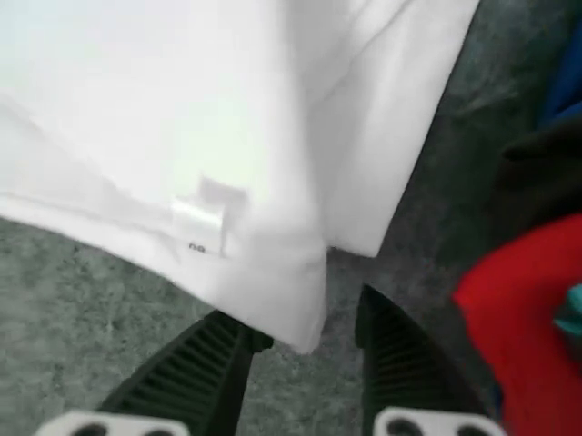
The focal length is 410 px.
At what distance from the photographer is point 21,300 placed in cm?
15.2

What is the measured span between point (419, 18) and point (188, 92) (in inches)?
2.77

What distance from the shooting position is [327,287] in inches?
5.96

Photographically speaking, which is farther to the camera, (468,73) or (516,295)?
(468,73)

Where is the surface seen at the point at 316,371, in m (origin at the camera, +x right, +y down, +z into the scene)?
(0.007, 0.062, 0.166)

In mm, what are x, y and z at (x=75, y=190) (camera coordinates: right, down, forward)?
(-73, -9, 134)

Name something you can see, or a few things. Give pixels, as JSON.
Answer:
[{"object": "small tag", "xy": [209, 213]}]

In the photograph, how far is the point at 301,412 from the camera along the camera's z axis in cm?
17.5

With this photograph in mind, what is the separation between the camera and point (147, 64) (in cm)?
12.1

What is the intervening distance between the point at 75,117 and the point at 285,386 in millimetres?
126

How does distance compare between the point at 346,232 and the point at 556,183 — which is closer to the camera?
the point at 556,183

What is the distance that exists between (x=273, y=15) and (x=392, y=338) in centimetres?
9.3

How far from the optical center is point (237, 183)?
130 mm

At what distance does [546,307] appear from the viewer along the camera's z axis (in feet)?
0.29

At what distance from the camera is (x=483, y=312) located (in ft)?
0.30

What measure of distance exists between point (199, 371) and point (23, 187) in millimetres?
92

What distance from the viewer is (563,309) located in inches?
3.32
